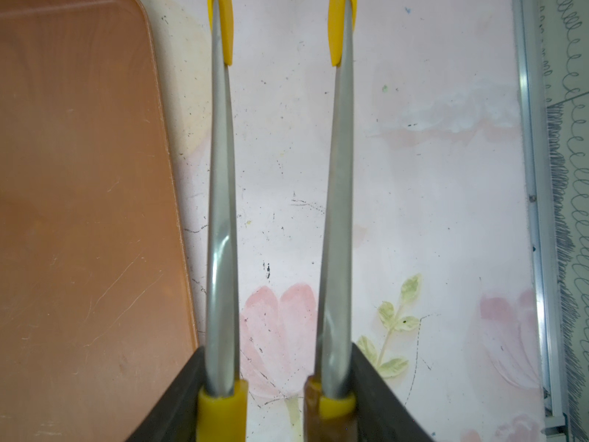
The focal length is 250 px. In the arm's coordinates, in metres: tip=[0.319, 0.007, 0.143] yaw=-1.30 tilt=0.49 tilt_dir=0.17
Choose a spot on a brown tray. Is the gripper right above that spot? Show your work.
Brown tray: at (59, 329)
Where the gripper would land: (267, 279)
Offset right in the picture ~ -0.179 m
Offset up in the picture ~ -0.040 m
Picture right, in the arm's axes = (cos(yaw), sin(yaw)) = (cos(-1.30), sin(-1.30)) = (0.267, -0.964)
Picture up, in the arm's axes = (-sin(yaw), cos(yaw)) = (0.964, 0.267)
Move = offset right * picture right + offset up * picture up = -0.179 * (0.267, -0.964) + (-0.040) * (0.964, 0.267) = (-0.086, 0.162) m
Goal = tip + move = (0.319, 0.007) + (-0.086, 0.162) = (0.233, 0.169) m
Distance to move = sqrt((-0.086)**2 + 0.162**2) = 0.183 m
Lined up (within 0.02 m)? 0.183 >= 0.02, so no
